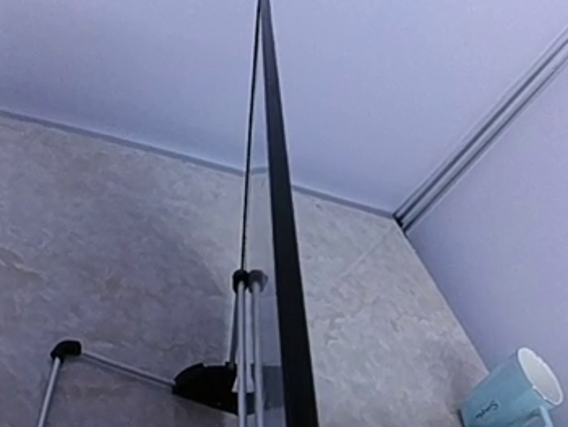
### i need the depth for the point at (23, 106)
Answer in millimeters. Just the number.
607

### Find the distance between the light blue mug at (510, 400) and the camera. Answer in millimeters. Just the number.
598

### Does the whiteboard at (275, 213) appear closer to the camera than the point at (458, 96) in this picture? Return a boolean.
True

